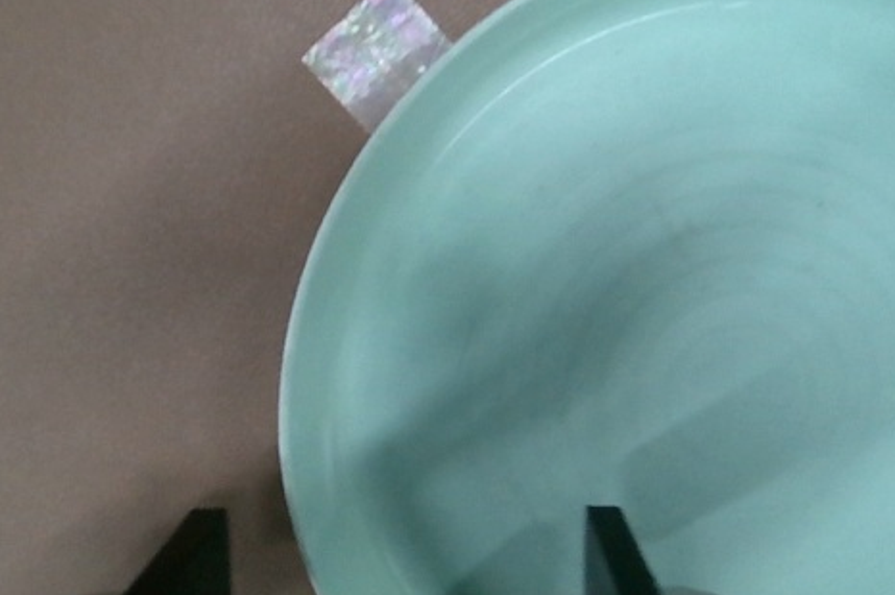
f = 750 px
Operator: Which direction and how far sideways to align the fingertips with the green plate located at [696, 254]?
A) left 6 cm
B) right 6 cm
Robot: B
Operator: Do the fingers need to come up or go down in the wrist cam's view to aim at the green plate?
A) down
B) up
Robot: B
